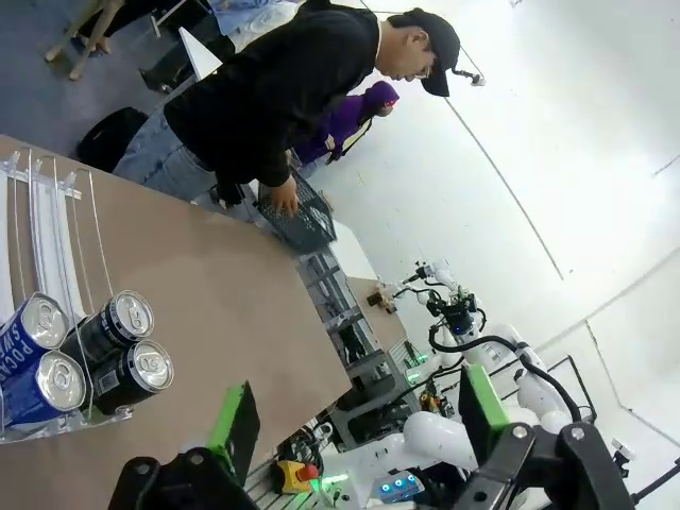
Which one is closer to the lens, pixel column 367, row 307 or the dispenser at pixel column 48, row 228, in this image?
The dispenser at pixel column 48, row 228
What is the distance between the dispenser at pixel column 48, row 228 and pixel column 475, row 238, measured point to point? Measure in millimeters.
4504 mm
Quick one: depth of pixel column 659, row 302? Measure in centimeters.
361.1 cm
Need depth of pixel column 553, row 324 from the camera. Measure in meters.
4.111 m
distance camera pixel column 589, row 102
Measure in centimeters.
393.9 cm
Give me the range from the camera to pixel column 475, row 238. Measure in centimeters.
446.1 cm
